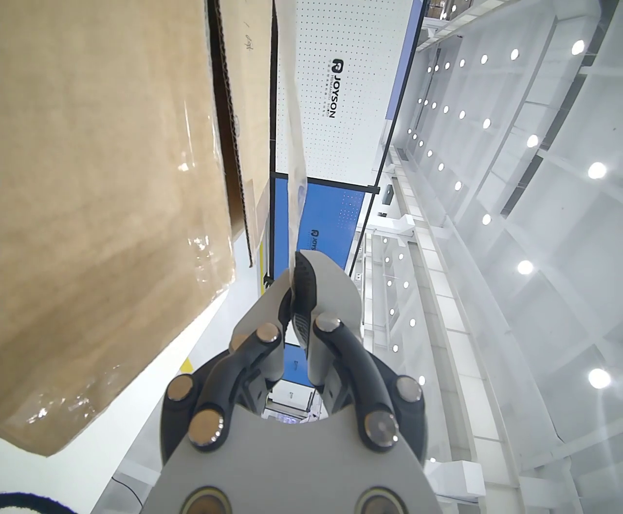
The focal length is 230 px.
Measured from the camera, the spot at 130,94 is 73 millimetres away.
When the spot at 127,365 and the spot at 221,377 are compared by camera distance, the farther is the spot at 127,365.
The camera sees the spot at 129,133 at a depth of 77 millimetres.
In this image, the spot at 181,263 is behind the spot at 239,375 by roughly 46 millimetres.
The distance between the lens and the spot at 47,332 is 66 millimetres.
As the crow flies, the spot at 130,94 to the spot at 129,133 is 12 millimetres.
